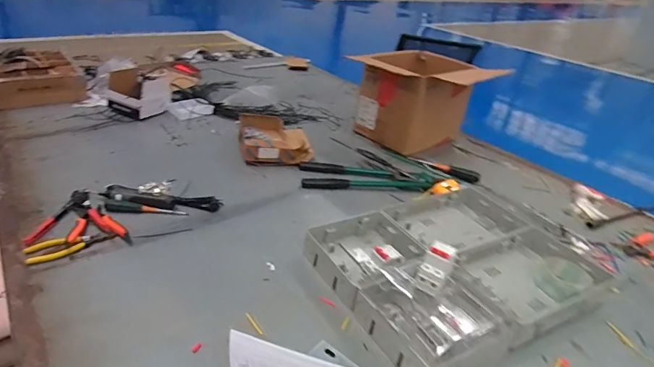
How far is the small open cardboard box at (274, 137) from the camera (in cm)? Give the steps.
Edge pixels: (237, 142), (309, 142)
Real span ~ 22.0 cm
Span in pixels = 309 - 237 = 72 px
Focal length ~ 430 px
Depth = focal length * real span / span in pixels = 430 * 22.0 / 72 = 131.4 cm
